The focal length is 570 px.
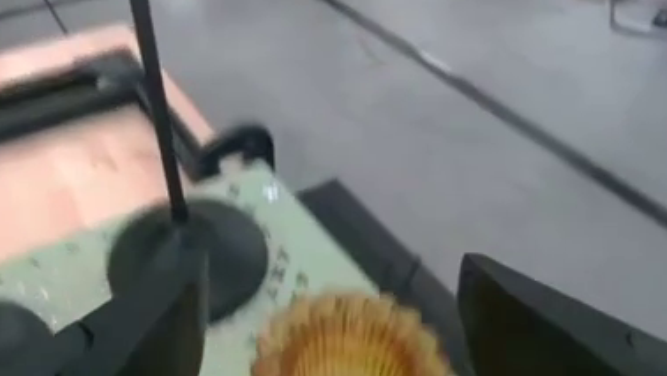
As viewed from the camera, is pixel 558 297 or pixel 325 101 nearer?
pixel 558 297

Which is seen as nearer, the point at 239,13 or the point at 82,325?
the point at 82,325

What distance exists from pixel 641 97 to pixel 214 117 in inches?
62.33

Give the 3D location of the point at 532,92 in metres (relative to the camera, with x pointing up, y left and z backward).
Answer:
(0.361, -0.744, -2.246)

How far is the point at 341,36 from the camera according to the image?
252.4 cm

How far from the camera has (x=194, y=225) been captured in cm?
23.0

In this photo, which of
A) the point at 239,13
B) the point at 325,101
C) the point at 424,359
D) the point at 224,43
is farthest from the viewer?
the point at 239,13

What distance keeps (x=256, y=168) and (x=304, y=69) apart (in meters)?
2.08

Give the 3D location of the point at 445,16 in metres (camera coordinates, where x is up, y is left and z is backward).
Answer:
(0.791, -0.510, -2.703)

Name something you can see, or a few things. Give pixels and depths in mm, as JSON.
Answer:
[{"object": "amber candle stick holder", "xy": [346, 369], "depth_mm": 116}]

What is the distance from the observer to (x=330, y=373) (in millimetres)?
115

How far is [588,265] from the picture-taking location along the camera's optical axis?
161.0 cm

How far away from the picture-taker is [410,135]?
6.621 ft

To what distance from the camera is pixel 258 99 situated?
7.014 feet

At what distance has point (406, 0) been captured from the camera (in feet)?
9.26

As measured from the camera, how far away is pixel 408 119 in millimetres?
2090

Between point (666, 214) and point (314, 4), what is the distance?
68.32 inches

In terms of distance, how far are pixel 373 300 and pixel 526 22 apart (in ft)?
9.19
